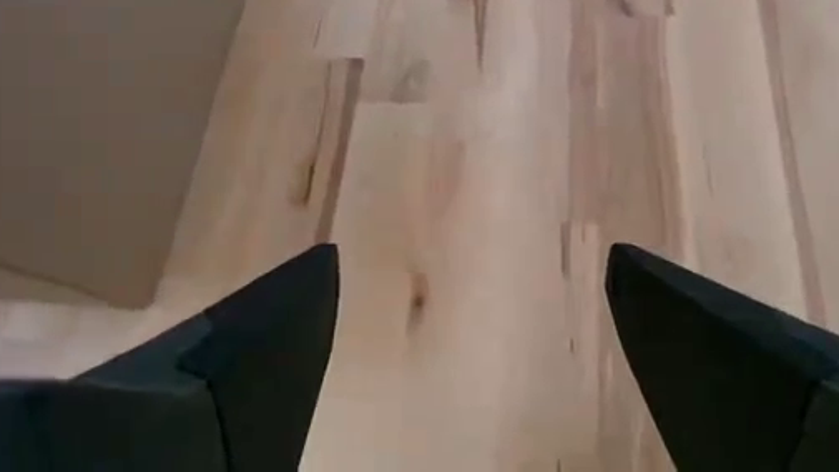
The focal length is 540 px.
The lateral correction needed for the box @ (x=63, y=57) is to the left.
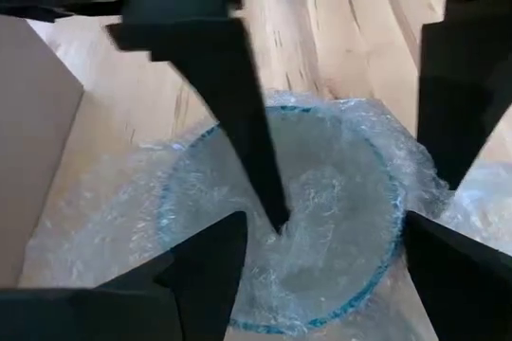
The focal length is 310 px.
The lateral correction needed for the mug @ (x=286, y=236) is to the left.
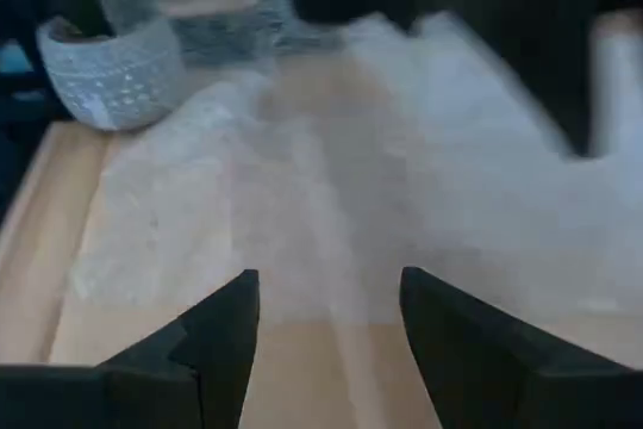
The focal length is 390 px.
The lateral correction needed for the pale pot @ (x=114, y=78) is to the left.
